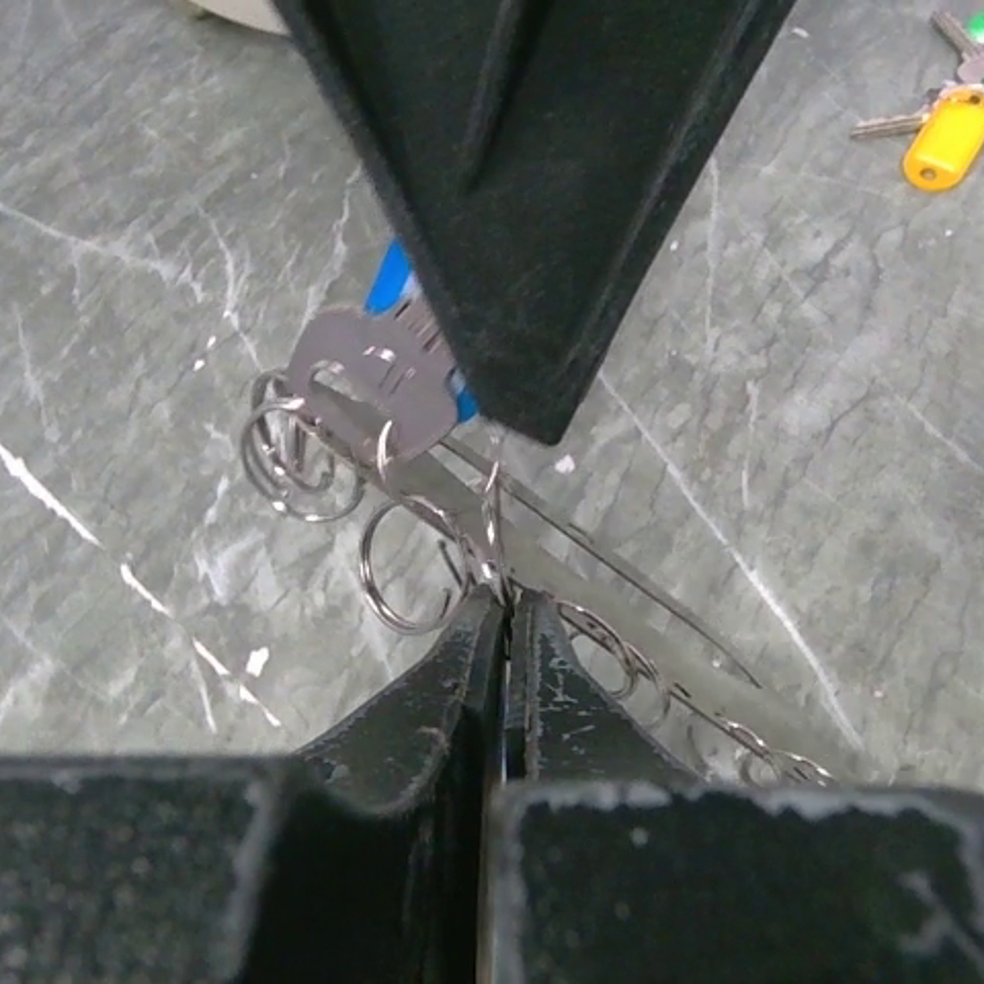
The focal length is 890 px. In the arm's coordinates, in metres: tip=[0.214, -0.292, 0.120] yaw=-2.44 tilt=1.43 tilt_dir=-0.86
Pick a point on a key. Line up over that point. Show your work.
Key: at (390, 353)
Spot straight below the gripper: (575, 763)
Gap right in the picture ≈ -0.014 m
Gap up in the picture ≈ 0.022 m
Picture right, in the arm's axes = (cos(yaw), sin(yaw)) = (cos(-2.44), sin(-2.44)) = (-0.764, -0.645)
Picture up, in the arm's axes = (-sin(yaw), cos(yaw)) = (0.645, -0.764)
Move = gap right · picture right + gap up · picture up = -0.014 · (-0.764, -0.645) + 0.022 · (0.645, -0.764) = (0.025, -0.008) m
Goal = tip + move = (0.214, -0.292) + (0.025, -0.008) = (0.239, -0.300) m
Distance to move = √(0.025² + (-0.008)²) = 0.026 m
Lined up before the move (within 0.02 m)? 0.026 ≥ 0.02, so no
